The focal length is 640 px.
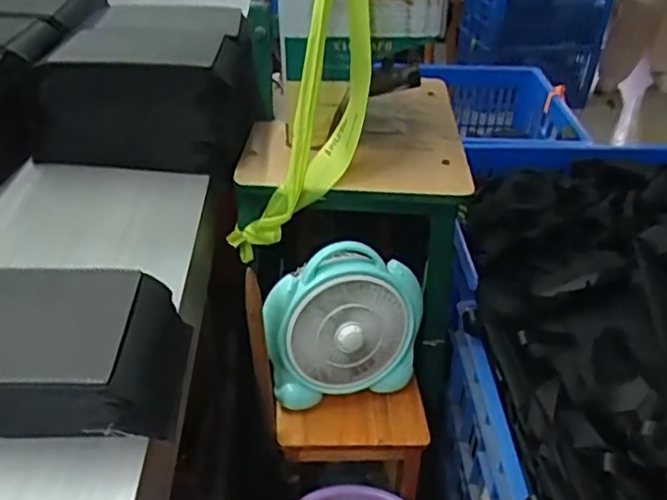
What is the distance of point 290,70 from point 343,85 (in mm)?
78

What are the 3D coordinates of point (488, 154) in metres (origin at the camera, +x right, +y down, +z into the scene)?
(0.369, -0.228, 1.561)

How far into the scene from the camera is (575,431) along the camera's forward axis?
0.789 metres

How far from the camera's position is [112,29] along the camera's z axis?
930 millimetres

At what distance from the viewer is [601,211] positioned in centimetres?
146.9

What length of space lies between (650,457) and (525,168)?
0.935 metres

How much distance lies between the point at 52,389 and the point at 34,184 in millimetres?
414

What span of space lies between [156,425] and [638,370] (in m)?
0.606

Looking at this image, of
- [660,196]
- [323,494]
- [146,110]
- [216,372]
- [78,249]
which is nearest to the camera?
[78,249]

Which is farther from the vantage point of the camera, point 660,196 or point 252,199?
point 660,196

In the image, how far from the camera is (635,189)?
141.1cm

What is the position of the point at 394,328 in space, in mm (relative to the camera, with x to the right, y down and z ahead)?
(88, 114, 931)

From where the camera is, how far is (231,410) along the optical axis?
107.4 centimetres

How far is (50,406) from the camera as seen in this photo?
19.62 inches

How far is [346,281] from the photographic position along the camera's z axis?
2.928 ft

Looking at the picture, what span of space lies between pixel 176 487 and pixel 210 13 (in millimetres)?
713

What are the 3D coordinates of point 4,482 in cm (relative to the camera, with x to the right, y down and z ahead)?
(-25.6, 18.1, 48.2)

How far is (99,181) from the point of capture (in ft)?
2.803

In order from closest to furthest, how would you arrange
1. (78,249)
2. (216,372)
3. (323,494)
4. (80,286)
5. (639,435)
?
(80,286) → (639,435) → (78,249) → (323,494) → (216,372)

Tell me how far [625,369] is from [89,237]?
2.269ft

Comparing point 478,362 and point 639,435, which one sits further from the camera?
point 478,362

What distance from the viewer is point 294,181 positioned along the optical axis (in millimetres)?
856

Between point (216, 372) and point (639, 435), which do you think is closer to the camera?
point (639, 435)
